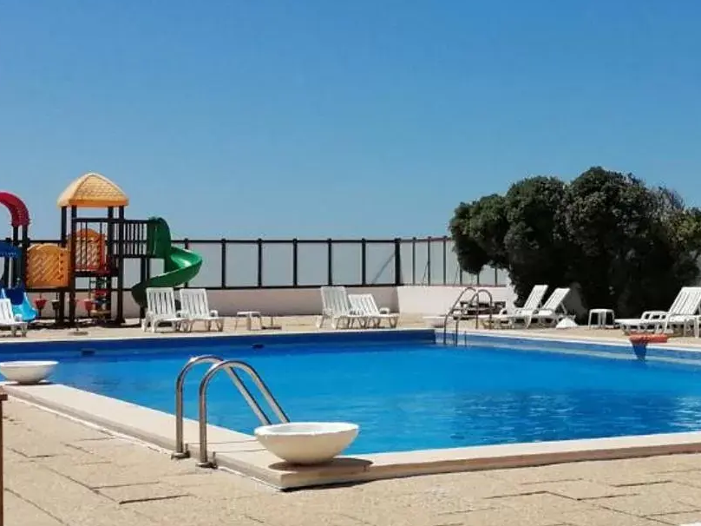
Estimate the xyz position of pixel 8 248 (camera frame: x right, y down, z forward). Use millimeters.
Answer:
(-6027, -268, 25367)

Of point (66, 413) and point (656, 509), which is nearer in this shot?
point (656, 509)

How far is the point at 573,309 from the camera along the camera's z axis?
1004 inches

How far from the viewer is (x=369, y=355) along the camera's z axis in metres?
20.5

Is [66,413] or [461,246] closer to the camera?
[66,413]

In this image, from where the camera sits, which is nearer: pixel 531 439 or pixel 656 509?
pixel 656 509

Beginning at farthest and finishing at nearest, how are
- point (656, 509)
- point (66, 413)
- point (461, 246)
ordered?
1. point (461, 246)
2. point (66, 413)
3. point (656, 509)

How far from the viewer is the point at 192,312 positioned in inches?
922

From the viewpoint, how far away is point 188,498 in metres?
6.36

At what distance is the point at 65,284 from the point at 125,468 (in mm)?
17547

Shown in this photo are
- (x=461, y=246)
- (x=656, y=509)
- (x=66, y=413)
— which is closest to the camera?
(x=656, y=509)

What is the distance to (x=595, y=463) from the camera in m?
7.16

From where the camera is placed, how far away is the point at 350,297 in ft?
81.9

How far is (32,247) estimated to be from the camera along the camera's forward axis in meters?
25.0

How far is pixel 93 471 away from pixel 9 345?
525 inches

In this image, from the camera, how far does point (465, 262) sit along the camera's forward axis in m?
28.4

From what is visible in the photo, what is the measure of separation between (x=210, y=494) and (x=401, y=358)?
13.3 meters

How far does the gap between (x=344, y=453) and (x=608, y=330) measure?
14904 millimetres

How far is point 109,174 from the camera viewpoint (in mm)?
25926

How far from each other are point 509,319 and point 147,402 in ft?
36.8

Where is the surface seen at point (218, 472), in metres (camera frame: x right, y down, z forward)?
(-0.66, 1.07, 7.14)

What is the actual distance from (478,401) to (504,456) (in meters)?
6.65

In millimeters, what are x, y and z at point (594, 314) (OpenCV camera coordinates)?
(4226, 903, 23171)
